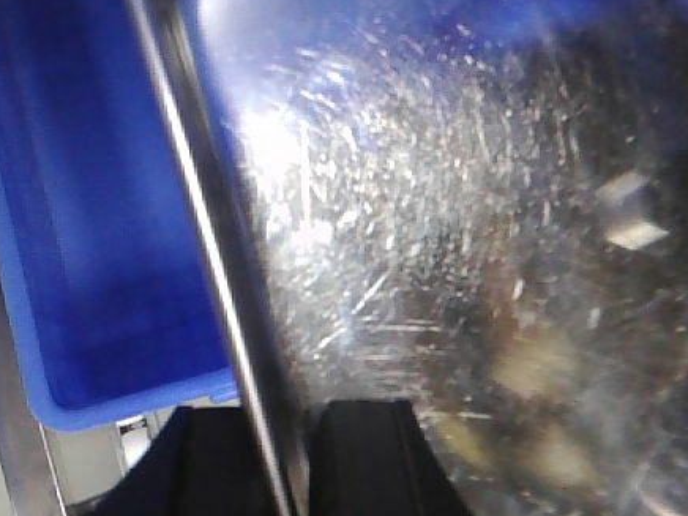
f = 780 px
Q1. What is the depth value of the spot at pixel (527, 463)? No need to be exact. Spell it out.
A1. Sixteen centimetres

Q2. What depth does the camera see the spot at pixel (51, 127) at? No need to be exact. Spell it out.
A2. Sixty-seven centimetres

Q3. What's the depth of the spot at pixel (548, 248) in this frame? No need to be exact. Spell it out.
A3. Sixteen centimetres

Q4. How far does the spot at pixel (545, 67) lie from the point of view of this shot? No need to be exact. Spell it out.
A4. Sixteen centimetres

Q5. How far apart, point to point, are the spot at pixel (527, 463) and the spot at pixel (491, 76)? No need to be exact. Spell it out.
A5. Eight centimetres

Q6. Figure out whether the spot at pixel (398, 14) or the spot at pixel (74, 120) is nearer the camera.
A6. The spot at pixel (398, 14)

